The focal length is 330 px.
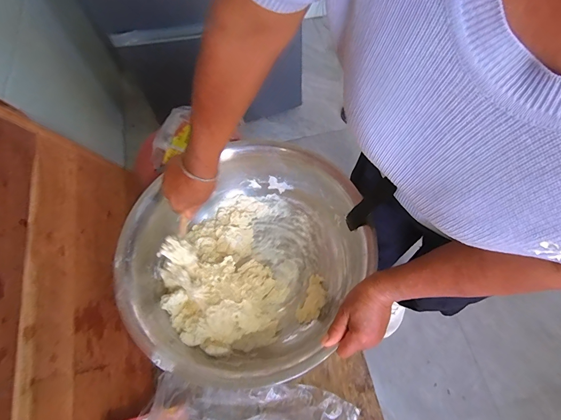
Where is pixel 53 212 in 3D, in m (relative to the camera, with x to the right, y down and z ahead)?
(-0.334, 0.004, 0.536)

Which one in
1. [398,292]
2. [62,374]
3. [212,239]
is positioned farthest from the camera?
[212,239]

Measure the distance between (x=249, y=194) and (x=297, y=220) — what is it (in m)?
0.112

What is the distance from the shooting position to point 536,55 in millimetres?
159

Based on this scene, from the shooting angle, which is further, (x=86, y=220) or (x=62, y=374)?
(x=86, y=220)

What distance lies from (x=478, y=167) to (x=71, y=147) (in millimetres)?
645

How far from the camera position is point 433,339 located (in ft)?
3.535

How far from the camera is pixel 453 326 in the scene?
1090 mm

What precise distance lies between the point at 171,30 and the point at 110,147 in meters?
0.539

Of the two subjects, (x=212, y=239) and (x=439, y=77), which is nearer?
(x=439, y=77)

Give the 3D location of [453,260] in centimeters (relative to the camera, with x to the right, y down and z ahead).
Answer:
(19.7, 5.8, 36.3)

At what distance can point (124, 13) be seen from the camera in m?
1.026

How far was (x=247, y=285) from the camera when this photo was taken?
0.572 metres

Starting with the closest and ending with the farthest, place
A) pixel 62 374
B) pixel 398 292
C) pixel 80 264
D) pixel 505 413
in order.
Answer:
pixel 398 292 → pixel 62 374 → pixel 80 264 → pixel 505 413

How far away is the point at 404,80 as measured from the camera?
213 mm

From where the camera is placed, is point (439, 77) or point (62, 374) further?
point (62, 374)

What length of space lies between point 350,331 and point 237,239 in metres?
0.293

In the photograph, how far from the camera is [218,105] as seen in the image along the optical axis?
0.390 metres

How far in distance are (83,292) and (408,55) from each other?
0.536 meters

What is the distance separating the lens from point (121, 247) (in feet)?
1.751

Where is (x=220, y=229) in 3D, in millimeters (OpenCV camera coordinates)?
(-111, 38, 655)

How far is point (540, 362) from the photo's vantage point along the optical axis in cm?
100.6

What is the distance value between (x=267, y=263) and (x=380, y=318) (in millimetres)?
262
